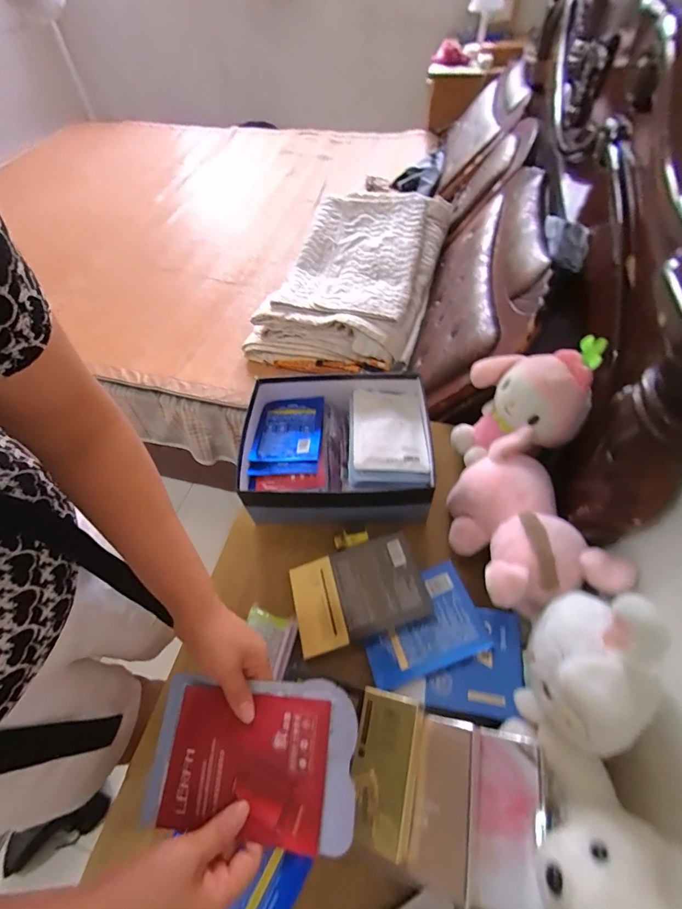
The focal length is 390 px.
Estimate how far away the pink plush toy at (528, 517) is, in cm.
53.8
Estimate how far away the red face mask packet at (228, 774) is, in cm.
36.0
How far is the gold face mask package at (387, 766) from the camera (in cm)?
41.1
